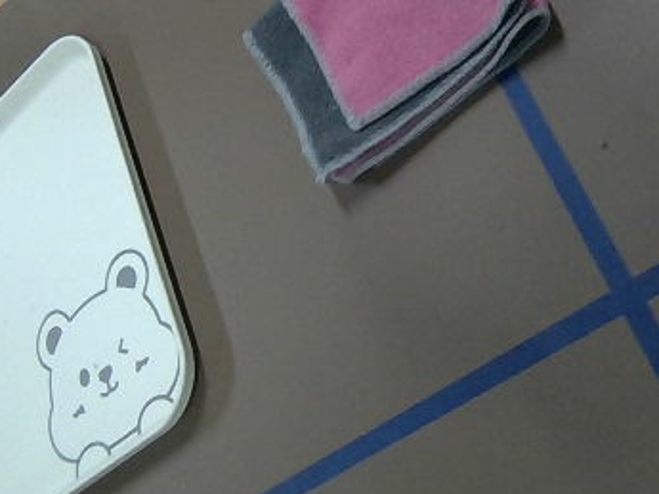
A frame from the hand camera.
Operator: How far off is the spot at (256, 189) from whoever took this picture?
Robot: 17.9 in from the camera.
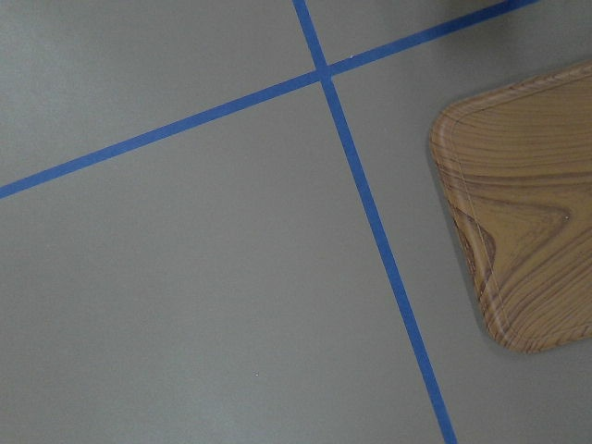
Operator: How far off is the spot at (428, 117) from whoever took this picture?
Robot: 14.3 in from the camera.
